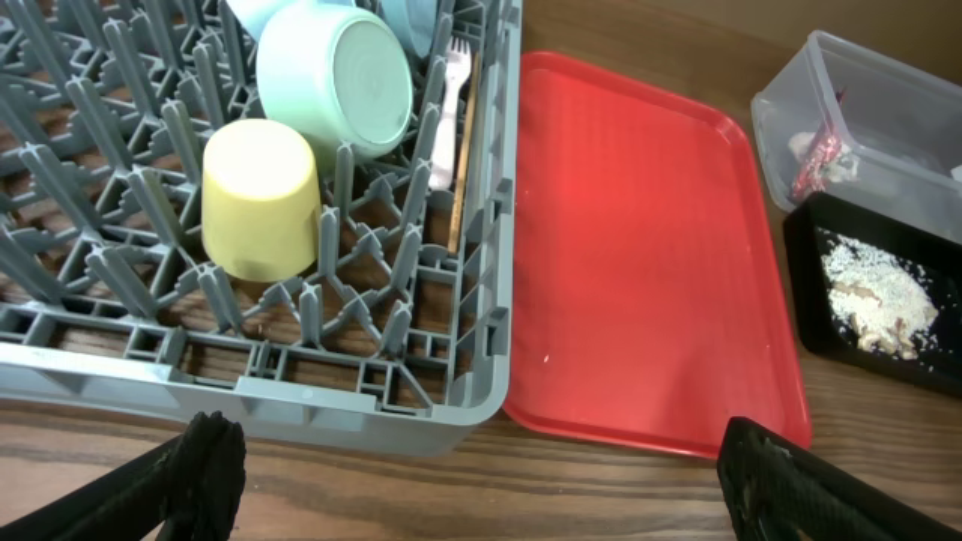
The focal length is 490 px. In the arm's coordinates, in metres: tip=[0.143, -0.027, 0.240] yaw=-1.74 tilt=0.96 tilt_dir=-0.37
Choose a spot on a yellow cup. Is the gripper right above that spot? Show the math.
Yellow cup: pixel (262, 193)
Going straight down, the gripper lands at: (369, 495)
Error right in the picture ≈ -0.081 m
Error up in the picture ≈ 0.140 m
Picture right, in the arm's axes = (cos(yaw), sin(yaw)) = (cos(-1.74), sin(-1.74)) = (-0.168, -0.986)
Picture up, in the arm's axes = (-sin(yaw), cos(yaw)) = (0.986, -0.168)
Move = error right × picture right + error up × picture up = -0.081 × (-0.168, -0.986) + 0.140 × (0.986, -0.168) = (0.152, 0.056) m
Goal = tip + move = (0.143, -0.027) + (0.152, 0.056) = (0.295, 0.029) m
Length of the move = √(0.152² + 0.056²) = 0.162 m
Lined up (within 0.02 m)? 0.162 ≥ 0.02, so no
